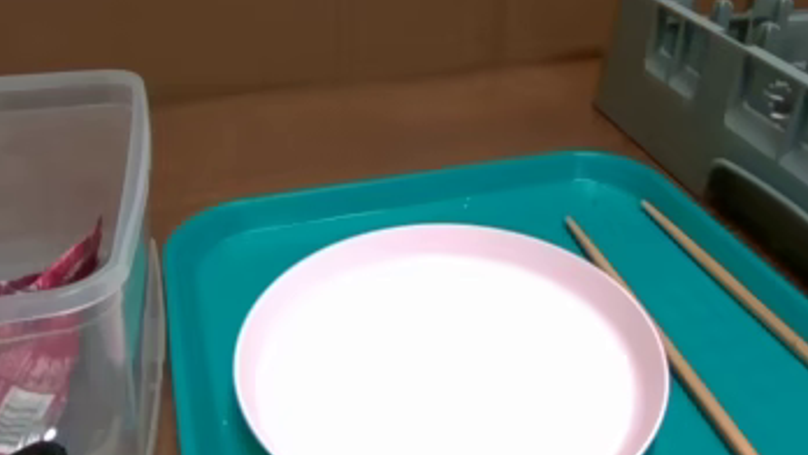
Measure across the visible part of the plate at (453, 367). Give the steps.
Real span: about 18.3 cm
Opposite edges: (235, 380), (667, 380)
Span in pixels = 667 - 235 = 432 px
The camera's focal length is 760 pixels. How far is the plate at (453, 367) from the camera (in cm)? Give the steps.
Depth = focal length * real span / span in pixels = 760 * 18.3 / 432 = 32.2 cm
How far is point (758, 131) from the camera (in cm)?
44.2
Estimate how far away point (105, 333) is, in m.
0.24
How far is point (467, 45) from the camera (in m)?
0.65
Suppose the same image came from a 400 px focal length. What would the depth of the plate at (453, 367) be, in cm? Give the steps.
Depth = focal length * real span / span in pixels = 400 * 18.3 / 432 = 16.9 cm
